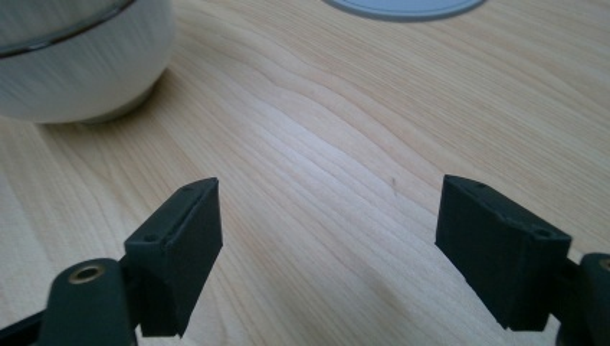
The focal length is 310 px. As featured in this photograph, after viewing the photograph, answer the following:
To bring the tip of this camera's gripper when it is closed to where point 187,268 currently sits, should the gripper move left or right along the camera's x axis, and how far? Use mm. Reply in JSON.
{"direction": "left", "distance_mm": 36}

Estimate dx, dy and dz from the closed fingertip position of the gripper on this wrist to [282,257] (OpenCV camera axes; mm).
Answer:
(-18, 30, 22)

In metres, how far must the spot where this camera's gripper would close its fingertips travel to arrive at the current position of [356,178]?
0.05

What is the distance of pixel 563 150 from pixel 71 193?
0.827 feet

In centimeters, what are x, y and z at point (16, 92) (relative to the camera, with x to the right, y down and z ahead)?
(-11.7, -3.2, 12.7)

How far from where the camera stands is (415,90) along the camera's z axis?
7.41 inches

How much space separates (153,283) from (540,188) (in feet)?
0.55

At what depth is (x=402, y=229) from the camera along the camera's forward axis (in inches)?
5.50

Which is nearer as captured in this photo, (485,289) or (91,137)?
(485,289)

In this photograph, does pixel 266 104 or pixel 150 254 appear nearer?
pixel 150 254

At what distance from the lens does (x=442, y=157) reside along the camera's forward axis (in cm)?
16.0

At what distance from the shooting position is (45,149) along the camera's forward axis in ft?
0.56

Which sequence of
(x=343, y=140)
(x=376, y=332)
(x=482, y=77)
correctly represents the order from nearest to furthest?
(x=376, y=332) → (x=343, y=140) → (x=482, y=77)

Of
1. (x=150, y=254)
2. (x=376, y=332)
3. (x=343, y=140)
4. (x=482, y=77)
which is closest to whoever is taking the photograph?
(x=150, y=254)

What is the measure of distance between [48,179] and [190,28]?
0.14 meters

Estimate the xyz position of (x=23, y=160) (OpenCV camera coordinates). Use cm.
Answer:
(-15.2, -0.6, 16.8)

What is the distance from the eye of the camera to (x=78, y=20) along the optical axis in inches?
4.68

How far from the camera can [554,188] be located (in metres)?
0.15

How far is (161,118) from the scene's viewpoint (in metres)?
0.18

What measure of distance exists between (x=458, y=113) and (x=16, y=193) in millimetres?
238

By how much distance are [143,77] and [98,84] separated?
2.2 cm

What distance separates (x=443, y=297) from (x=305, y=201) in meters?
0.07

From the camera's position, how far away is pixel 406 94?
186mm

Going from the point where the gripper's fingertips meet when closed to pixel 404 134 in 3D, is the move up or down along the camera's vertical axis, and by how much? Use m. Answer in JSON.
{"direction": "up", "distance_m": 0.027}

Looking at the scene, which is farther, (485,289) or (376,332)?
(376,332)

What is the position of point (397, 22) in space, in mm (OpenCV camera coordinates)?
(68, -110, 228)

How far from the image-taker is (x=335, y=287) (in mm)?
127
